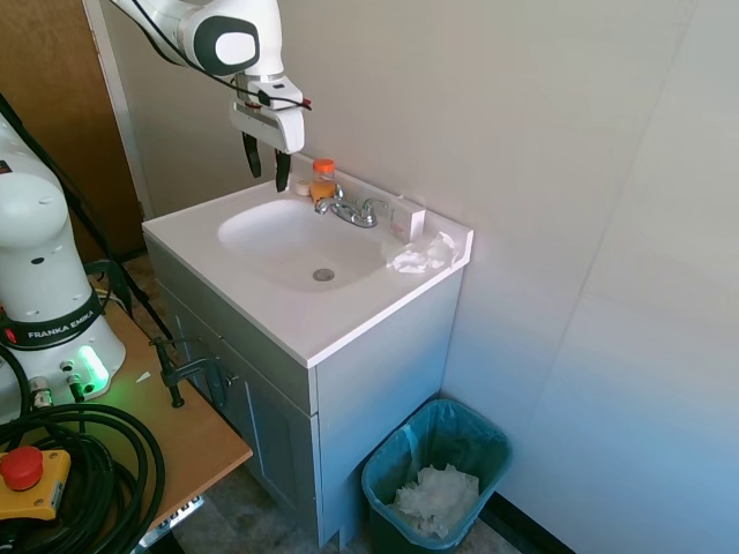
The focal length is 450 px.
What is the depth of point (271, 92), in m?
0.772
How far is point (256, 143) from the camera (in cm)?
92.4
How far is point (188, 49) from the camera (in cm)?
69.2
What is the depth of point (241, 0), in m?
0.703
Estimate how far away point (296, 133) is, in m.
0.809
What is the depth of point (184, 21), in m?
0.687
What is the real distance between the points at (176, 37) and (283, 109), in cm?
19.0
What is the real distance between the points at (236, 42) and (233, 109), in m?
0.206
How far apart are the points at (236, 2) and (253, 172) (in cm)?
32.6
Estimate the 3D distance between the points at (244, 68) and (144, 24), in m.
0.163
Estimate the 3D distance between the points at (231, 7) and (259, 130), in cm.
21.3
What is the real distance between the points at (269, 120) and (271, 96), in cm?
6.2
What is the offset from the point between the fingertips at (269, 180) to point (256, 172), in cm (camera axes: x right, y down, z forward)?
-3.1, -2.1, 1.7
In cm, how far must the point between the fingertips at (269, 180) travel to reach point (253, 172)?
4.3
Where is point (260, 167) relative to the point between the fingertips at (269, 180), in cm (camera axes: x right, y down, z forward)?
-2.4, -3.1, 1.8
